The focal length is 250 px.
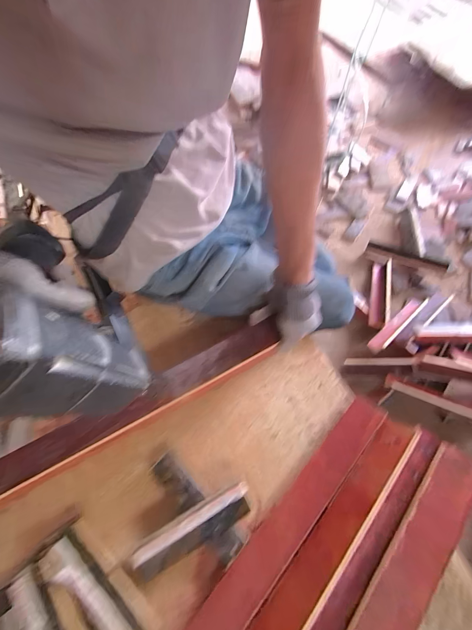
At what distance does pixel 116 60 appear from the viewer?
0.581 ft

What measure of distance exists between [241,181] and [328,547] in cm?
59.4

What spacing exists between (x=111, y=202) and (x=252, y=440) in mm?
412

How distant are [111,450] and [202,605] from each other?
237 mm

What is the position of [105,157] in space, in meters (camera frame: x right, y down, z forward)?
(-0.146, -0.177, 0.275)

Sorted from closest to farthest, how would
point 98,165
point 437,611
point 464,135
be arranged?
point 98,165 → point 437,611 → point 464,135

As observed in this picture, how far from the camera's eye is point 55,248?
1.041 feet

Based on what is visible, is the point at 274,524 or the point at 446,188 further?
the point at 446,188

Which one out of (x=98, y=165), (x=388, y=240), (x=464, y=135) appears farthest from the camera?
(x=464, y=135)

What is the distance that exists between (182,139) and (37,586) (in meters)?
0.613

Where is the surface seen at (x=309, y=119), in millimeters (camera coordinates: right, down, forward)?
(81, -216, 272)

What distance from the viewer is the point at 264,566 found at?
31.9cm

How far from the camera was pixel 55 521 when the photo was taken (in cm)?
36.0

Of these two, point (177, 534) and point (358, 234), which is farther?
point (358, 234)

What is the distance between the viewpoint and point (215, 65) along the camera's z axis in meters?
0.232

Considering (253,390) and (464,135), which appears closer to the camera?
(253,390)

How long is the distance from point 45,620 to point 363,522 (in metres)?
0.400

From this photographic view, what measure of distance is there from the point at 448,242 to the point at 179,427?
1540 mm

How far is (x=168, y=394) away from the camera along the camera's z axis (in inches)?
14.87

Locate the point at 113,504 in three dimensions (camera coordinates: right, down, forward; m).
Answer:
(-0.181, 0.281, 0.364)

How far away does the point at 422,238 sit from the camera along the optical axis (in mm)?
1234

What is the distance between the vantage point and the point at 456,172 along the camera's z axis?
4.575 ft

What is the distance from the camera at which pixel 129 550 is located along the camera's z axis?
334mm
